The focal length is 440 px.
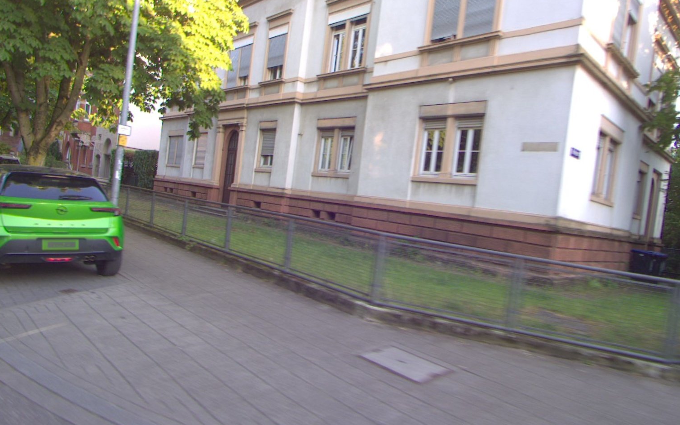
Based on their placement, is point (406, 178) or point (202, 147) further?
point (202, 147)

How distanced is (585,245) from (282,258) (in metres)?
7.15

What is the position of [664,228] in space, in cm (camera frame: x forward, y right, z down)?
(2029, 1531, 74)

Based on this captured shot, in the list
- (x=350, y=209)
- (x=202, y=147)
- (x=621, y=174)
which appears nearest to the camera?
(x=621, y=174)

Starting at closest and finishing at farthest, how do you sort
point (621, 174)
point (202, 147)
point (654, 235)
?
point (621, 174)
point (654, 235)
point (202, 147)

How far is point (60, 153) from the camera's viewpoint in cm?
4240

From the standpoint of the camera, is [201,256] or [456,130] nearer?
[201,256]

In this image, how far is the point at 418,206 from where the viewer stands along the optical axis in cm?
1191

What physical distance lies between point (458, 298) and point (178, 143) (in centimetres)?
2249

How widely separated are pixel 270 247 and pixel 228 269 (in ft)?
6.43

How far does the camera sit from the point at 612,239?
11.8m

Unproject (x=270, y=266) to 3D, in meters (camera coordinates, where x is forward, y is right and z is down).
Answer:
(7.45, -1.15, 0.87)

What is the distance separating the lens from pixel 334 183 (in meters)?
15.5

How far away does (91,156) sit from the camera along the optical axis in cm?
3855

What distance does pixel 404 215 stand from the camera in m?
12.2

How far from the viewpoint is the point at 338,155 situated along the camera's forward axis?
15668 millimetres

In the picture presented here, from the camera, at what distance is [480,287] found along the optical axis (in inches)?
310

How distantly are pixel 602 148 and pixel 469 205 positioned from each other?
12.5 ft

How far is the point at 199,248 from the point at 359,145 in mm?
7067

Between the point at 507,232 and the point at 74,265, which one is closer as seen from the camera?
the point at 74,265

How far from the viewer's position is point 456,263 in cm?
1074

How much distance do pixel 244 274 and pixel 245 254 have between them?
3.65 ft

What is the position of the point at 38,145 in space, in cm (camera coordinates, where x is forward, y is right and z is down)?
(1216, -799, -170)
